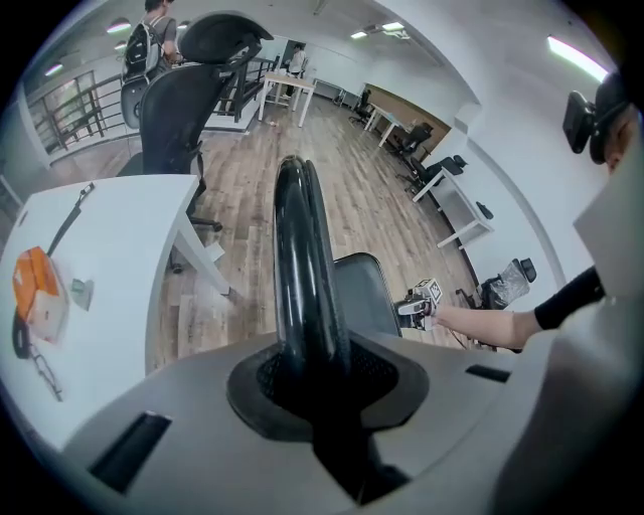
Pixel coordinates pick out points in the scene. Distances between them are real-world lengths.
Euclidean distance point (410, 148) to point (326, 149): 2.3 m
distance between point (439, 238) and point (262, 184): 2.6 m
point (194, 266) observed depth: 0.4 m
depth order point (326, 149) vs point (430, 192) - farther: Point (430, 192)
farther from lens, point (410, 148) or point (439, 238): Point (410, 148)
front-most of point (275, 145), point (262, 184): Point (262, 184)
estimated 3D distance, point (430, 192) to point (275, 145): 3.2 m
